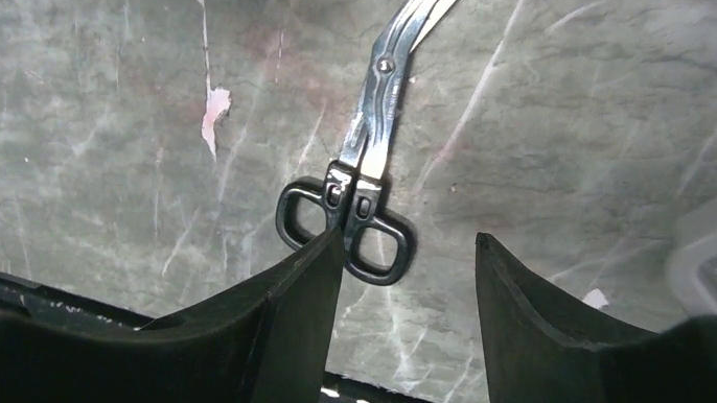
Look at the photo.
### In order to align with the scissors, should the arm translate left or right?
Left

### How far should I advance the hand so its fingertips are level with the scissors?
3.7 cm

